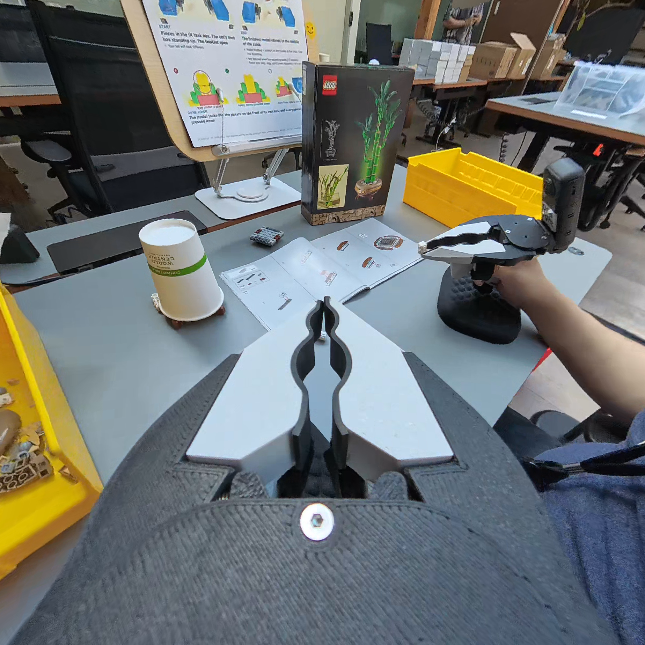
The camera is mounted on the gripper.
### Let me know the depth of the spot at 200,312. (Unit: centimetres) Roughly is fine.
Approx. 39 cm.

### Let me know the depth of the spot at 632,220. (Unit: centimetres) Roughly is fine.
Approx. 261 cm.

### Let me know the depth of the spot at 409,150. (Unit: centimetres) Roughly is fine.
Approx. 362 cm.

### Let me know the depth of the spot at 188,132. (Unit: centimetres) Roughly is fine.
Approx. 48 cm.

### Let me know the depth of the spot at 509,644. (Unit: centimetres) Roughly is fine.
Approx. 4 cm.

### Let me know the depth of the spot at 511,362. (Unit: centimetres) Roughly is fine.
Approx. 40 cm.

